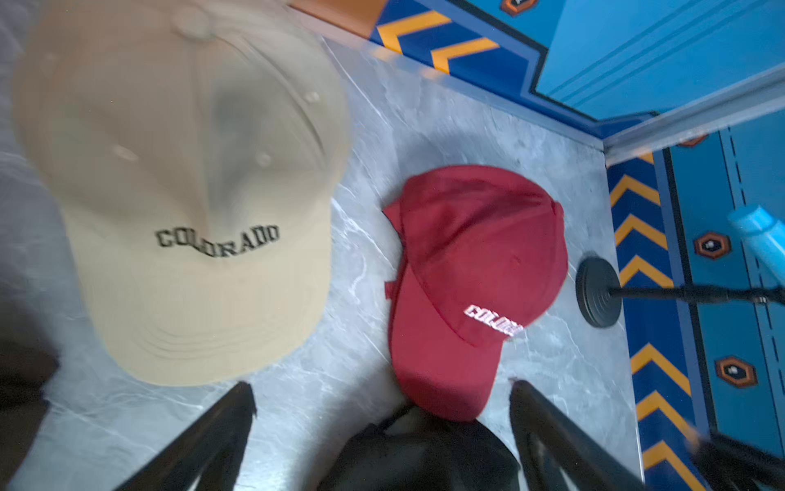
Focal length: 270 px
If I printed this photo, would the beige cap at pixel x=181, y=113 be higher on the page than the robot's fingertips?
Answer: yes
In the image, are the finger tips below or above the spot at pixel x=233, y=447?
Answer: above
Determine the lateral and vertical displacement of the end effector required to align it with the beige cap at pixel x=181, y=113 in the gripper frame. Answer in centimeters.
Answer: left 9.4 and up 8.0
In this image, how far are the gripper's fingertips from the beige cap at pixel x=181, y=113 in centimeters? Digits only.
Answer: 14.5
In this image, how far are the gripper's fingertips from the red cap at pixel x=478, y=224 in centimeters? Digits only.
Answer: 18.2
